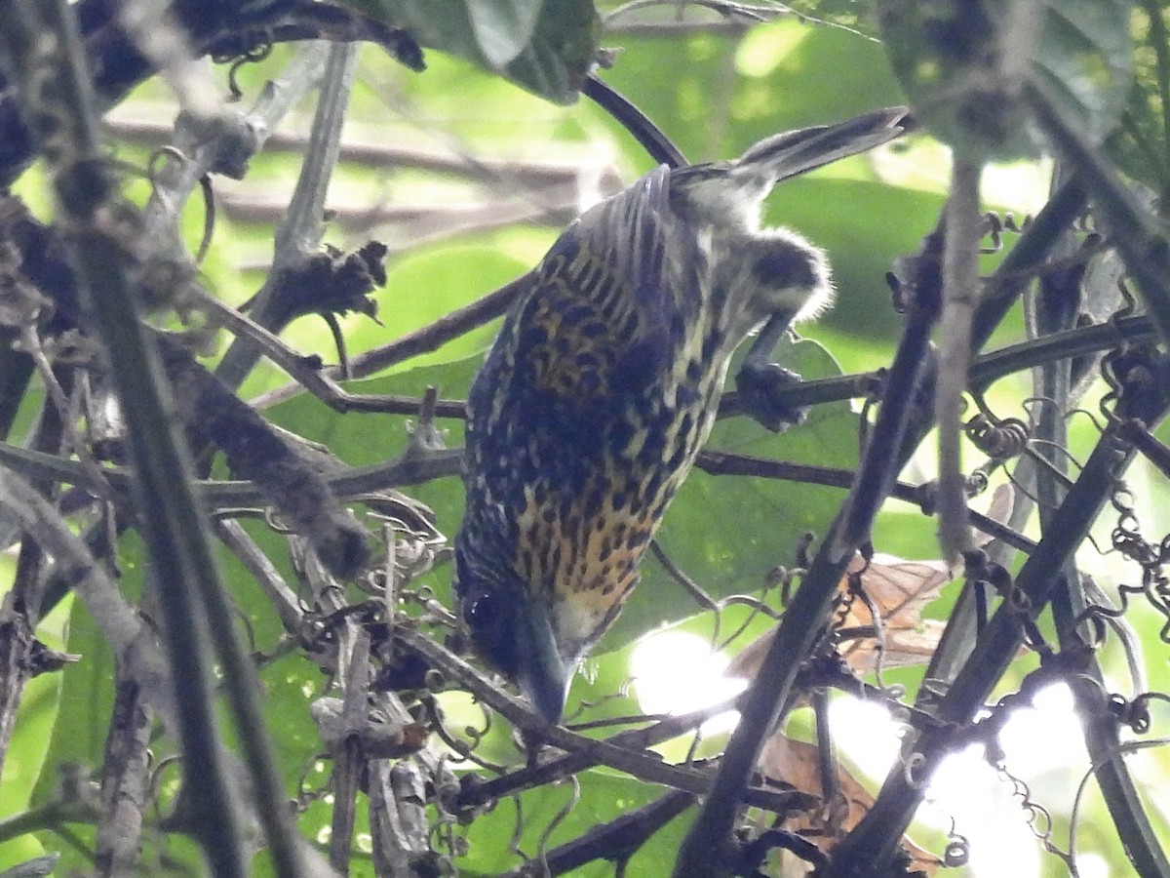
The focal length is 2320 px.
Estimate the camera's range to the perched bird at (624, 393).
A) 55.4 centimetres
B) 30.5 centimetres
A) 55.4 centimetres

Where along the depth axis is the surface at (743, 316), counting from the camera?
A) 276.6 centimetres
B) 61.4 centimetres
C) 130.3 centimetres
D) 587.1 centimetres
B) 61.4 centimetres

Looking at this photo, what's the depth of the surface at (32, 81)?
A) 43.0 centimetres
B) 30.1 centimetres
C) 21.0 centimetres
B) 30.1 centimetres

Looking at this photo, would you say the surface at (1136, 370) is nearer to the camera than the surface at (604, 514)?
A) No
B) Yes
B) Yes

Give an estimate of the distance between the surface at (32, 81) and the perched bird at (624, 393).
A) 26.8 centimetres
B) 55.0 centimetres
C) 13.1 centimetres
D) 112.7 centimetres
A) 26.8 centimetres

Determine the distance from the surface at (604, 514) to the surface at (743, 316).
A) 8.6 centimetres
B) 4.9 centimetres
A) 8.6 centimetres

